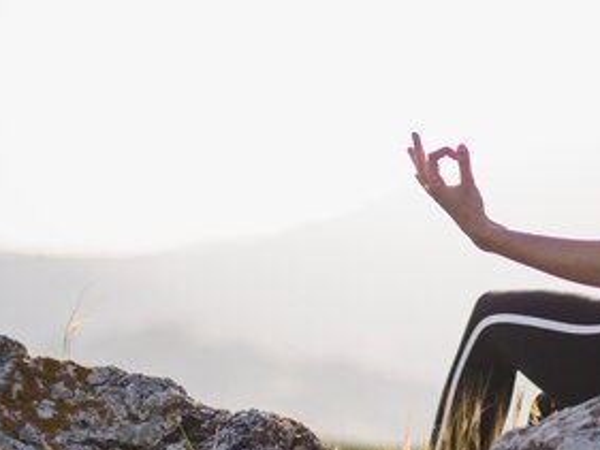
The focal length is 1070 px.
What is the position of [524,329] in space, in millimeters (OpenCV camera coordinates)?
(730, 342, 3455)

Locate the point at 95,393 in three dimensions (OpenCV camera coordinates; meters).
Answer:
(-0.77, 0.64, 4.20)

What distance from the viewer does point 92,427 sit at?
4056 millimetres

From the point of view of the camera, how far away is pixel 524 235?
3191 millimetres

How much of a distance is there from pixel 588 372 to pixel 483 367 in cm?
50

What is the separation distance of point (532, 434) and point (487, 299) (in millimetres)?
696

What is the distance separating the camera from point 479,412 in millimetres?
3514

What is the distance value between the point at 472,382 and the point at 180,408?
1195 millimetres

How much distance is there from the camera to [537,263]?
10.3 ft

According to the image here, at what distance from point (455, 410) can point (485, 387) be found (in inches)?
5.5

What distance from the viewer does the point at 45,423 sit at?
3.98 meters

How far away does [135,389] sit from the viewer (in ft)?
14.0

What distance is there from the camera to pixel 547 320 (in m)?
3.39

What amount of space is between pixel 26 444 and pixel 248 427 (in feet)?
2.58

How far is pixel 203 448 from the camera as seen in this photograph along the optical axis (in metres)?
4.10

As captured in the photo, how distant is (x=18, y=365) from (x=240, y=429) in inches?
33.7

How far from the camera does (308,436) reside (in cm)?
424

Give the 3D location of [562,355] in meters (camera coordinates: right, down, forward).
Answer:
(0.83, 0.41, 3.34)
